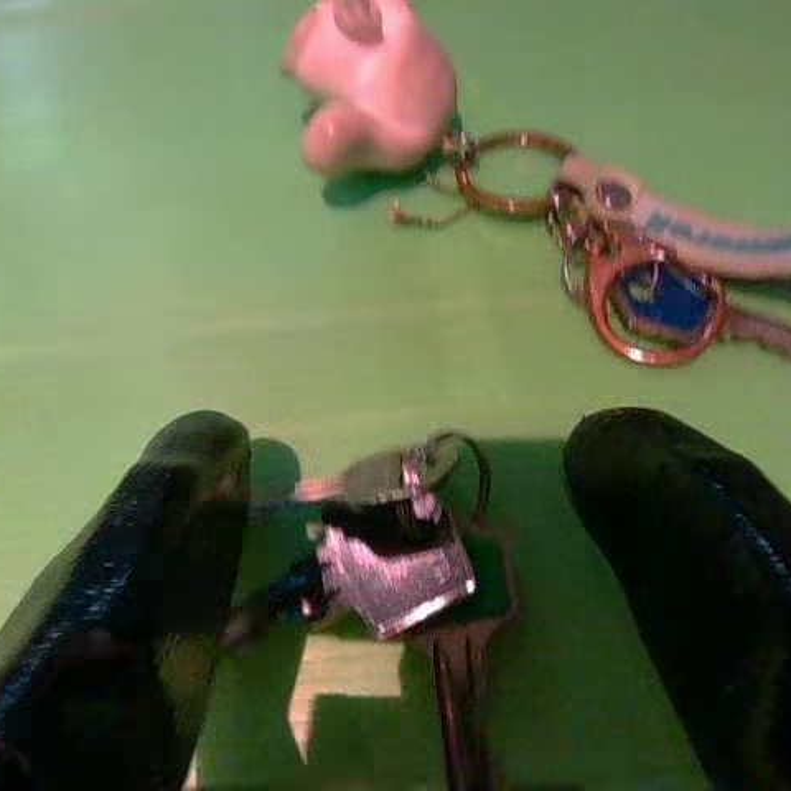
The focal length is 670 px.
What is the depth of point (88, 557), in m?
0.065
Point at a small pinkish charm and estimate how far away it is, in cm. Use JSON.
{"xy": [379, 73], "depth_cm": 12.5}
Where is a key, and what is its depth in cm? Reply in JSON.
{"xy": [457, 638], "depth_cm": 9.6}
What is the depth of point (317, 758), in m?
0.096
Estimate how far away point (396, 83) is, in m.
0.125
